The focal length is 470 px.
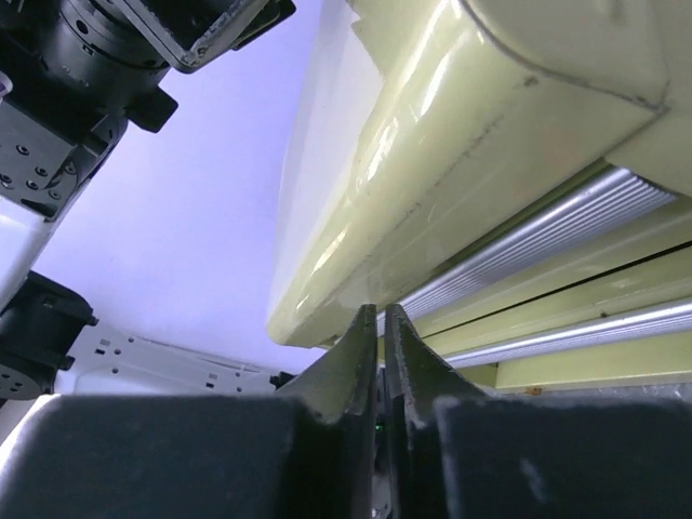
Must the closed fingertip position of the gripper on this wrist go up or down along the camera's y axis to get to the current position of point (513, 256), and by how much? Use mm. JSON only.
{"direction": "up", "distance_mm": 18}

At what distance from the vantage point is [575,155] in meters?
0.070

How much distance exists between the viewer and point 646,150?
67 millimetres

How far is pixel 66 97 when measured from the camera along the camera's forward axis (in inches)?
9.93

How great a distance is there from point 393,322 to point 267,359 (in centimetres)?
79.6

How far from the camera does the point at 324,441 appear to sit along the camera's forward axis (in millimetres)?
44

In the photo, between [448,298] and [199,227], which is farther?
[199,227]

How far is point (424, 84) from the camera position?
6.8 cm

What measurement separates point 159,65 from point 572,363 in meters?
0.256

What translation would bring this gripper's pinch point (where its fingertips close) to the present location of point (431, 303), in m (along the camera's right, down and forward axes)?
(0.018, -0.002, 0.011)

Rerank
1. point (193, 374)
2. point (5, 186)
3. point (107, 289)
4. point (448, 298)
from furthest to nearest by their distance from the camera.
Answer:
point (107, 289)
point (193, 374)
point (5, 186)
point (448, 298)

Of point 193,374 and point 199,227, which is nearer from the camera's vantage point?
point 193,374

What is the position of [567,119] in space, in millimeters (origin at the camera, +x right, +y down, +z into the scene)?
(31, -20, 63)

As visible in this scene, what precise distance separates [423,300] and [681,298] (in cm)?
8.0

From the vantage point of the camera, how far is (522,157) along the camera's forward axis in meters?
0.073

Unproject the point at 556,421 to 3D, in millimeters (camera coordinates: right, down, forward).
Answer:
(15, 12, 32)

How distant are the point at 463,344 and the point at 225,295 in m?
0.630

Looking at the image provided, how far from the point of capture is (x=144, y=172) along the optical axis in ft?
2.278

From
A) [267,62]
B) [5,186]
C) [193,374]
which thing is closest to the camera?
[5,186]

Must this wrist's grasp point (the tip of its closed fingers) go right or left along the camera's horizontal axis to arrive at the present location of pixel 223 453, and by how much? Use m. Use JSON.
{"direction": "left", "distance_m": 0.020}

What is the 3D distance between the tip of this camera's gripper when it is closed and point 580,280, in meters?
0.069

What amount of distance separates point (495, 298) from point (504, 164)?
0.113 metres

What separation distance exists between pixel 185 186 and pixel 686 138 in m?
0.706

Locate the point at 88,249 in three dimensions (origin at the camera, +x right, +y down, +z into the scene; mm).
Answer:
(-397, -16, 757)

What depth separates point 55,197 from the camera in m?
0.292

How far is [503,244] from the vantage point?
11.1 centimetres

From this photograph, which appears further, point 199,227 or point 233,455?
point 199,227
